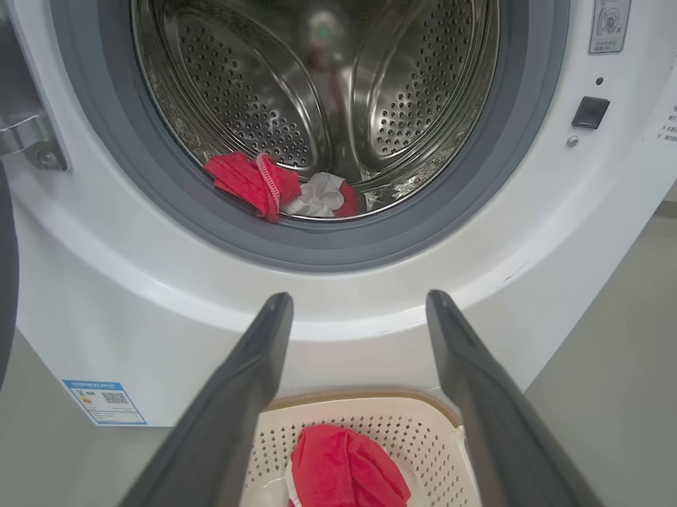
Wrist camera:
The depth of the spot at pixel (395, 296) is 14.4 in.
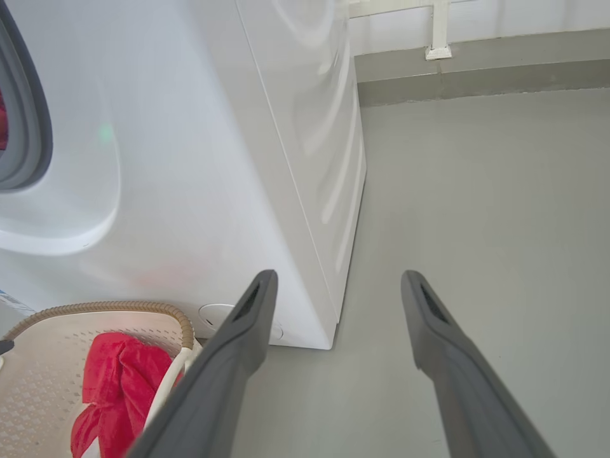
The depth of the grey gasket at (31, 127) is 10.6 in.
